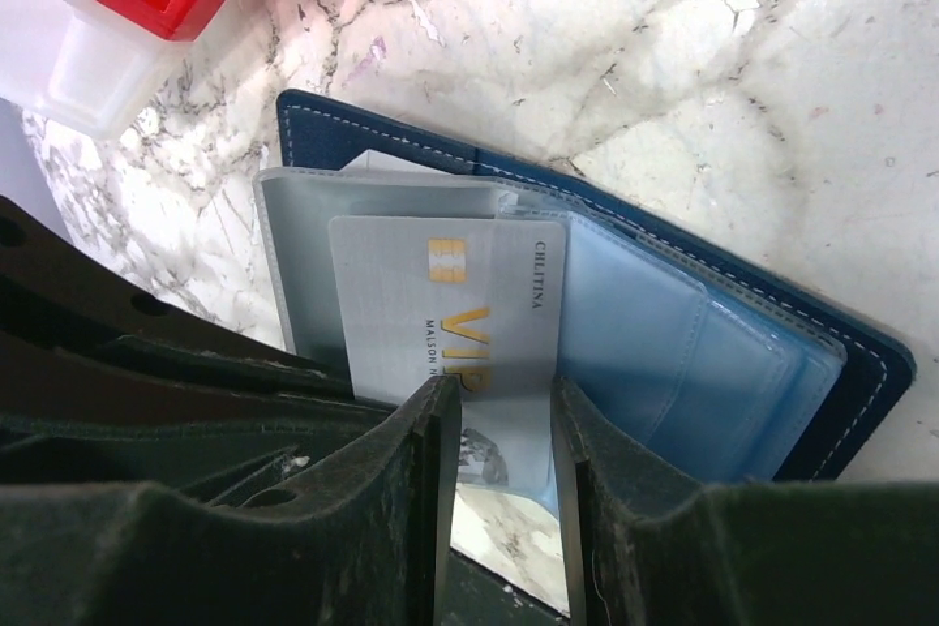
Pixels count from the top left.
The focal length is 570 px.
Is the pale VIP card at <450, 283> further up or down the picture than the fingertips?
up
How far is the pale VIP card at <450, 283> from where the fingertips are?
approx. 1.3 in
